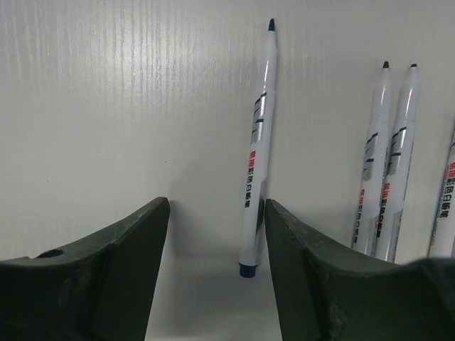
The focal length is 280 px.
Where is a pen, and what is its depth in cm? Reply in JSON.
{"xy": [258, 161], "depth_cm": 14.7}
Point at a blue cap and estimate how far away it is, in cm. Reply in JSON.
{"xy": [247, 270], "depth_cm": 15.3}
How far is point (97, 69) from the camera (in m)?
0.147
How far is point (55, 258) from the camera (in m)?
0.071
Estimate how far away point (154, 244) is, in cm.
12.4
